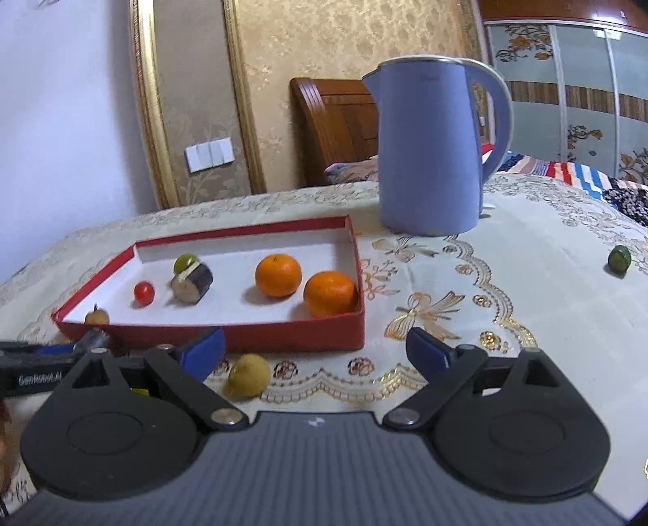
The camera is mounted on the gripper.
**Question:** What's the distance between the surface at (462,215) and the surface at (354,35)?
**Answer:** 146.8 cm

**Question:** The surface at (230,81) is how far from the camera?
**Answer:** 96.2 cm

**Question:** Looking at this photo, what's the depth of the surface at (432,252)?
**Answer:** 32.6 cm

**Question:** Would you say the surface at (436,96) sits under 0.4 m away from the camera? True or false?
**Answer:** true

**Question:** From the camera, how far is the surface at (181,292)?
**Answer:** 28.5 cm

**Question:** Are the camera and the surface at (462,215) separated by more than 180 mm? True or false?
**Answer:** true

